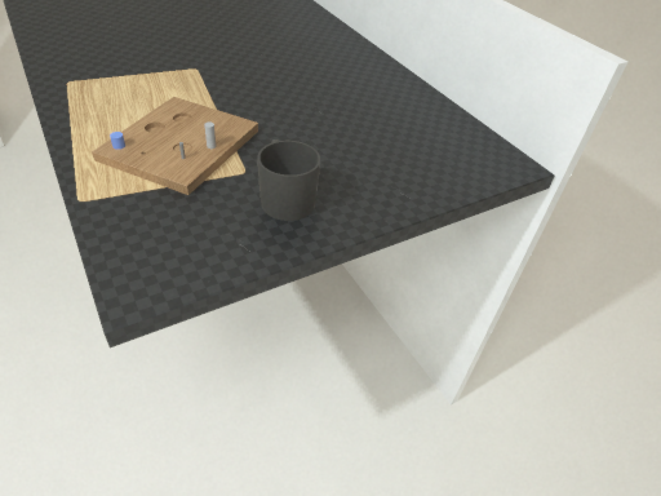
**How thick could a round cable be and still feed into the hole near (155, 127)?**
3.1 centimeters

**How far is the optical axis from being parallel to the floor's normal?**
46 deg

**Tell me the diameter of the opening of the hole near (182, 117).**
3.0 centimeters

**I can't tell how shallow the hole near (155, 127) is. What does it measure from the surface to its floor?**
0.9 centimeters

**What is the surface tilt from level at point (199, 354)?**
0 deg

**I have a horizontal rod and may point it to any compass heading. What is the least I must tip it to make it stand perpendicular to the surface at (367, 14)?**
0 deg

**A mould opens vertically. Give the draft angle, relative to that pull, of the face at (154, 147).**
90 deg

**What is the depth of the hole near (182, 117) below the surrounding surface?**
0.5 centimeters

